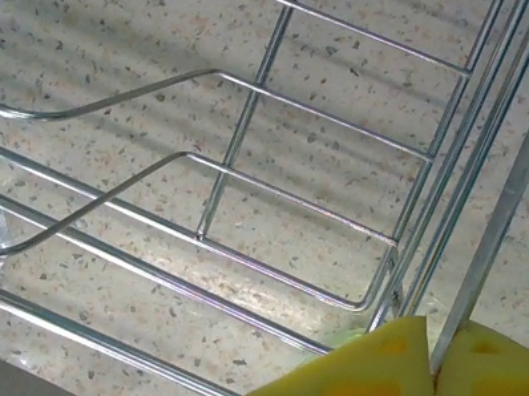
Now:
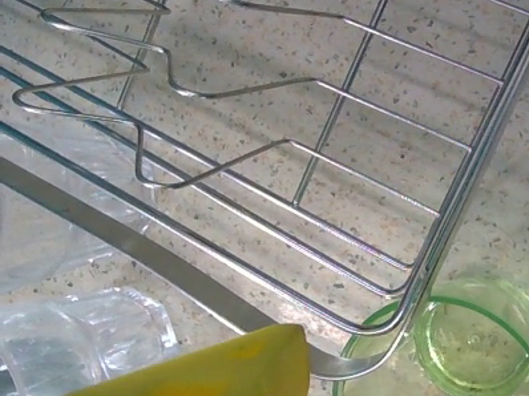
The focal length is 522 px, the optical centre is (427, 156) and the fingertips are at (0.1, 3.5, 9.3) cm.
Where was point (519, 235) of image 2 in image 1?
[459, 306]
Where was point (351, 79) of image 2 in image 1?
[266, 72]
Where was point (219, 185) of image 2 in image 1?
[88, 220]
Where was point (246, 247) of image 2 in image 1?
[116, 316]
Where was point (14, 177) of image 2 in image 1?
out of view
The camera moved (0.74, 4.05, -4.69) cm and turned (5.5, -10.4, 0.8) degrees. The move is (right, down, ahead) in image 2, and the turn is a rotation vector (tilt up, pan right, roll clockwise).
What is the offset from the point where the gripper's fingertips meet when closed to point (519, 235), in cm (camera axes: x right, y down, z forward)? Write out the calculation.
In image 1: (459, 306)
Lens distortion: small
Corrected for the turn = (459, 306) rotated by (-5.5, 10.4, -0.8) degrees = (562, 366)
Shift in y = 366 - 235 = 131 px
Pixels from centre = 366 - 156 = 210 px
Depth = (focal length * move down - pixels from centre * move ahead) / shift = (522 * 4.05 - 210 * (-4.69)) / 131 = (2114.1 - (-984.9)) / 131 = 3099 / 131 = 23.7 cm
Right of the camera = (x - centre x) * depth / focal length = (519 - 427) * 23.7 / 522 = 4.2 cm
Down from the camera = (y - centre y) * depth / focal length = (235 - 156) * 23.7 / 522 = 3.6 cm
Offset = (right, down, depth) - fingertips = (4.2, 3.6, 23.7) - (0.1, 3.5, 9.3) = (4.1, 0.1, 14.4) cm
Between the fingers? no
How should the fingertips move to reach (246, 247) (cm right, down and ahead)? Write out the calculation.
In image 1: (116, 316)
Lens distortion: small
Corrected for the turn = (116, 316) rotated by (-5.5, 10.4, -0.8) degrees = (228, 360)
Shift in y = 360 - 247 = 113 px
Pixels from centre = 360 - 156 = 204 px
Depth = (focal length * move down - pixels from centre * move ahead) / shift = (522 * 4.05 - 204 * (-4.69)) / 113 = (2114.1 - (-956.76)) / 113 = 3070.86 / 113 = 27.2 cm
Right of the camera = (x - centre x) * depth / focal length = (246 - 427) * 27.2 / 522 = -9.4 cm
Down from the camera = (y - centre y) * depth / focal length = (247 - 156) * 27.2 / 522 = 4.7 cm
Offset = (right, down, depth) - fingertips = (-9.4, 4.7, 27.2) - (0.1, 3.5, 9.3) = (-9.5, 1.2, 17.9) cm
Between the fingers? no
